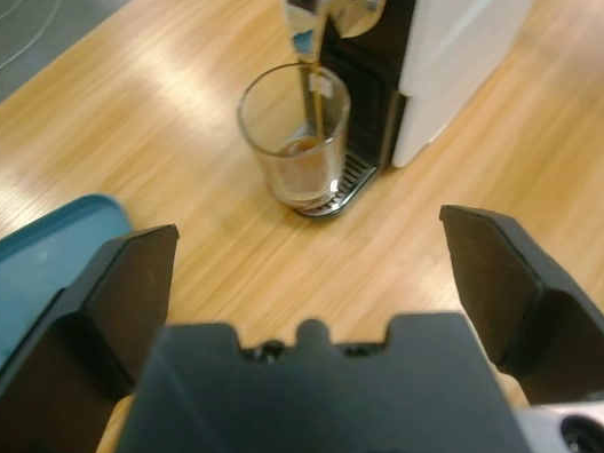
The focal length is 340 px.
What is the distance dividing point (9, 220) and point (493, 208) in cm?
46.2

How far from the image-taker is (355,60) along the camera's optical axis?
0.21 metres

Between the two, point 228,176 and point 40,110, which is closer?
point 228,176

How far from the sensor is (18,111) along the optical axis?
0.40m

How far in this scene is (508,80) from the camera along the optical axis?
34.6 centimetres

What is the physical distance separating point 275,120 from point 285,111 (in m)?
0.01

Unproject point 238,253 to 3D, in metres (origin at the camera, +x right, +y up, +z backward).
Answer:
(-0.057, -0.024, -0.305)

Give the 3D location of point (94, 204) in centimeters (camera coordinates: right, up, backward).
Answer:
(-20.0, 2.1, -33.4)

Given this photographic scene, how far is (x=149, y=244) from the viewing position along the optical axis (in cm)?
10.2

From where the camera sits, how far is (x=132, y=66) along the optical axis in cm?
40.9

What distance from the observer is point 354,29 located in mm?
182

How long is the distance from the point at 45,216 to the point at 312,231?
25.2 cm

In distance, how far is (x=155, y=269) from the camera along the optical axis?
4.06 inches

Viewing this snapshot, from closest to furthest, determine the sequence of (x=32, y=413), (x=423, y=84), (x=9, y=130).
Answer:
(x=32, y=413), (x=423, y=84), (x=9, y=130)

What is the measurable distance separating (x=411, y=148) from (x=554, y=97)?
6.67 inches

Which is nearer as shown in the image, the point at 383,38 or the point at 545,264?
the point at 545,264

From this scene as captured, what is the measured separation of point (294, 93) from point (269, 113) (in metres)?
0.02

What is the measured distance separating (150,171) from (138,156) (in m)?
0.02

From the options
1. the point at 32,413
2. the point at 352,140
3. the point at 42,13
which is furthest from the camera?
the point at 42,13

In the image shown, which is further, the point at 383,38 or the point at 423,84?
the point at 423,84

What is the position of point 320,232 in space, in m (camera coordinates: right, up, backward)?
(0.017, -0.006, -0.304)

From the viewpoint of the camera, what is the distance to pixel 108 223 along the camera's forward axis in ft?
1.08

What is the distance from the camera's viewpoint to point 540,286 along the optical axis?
0.07 m
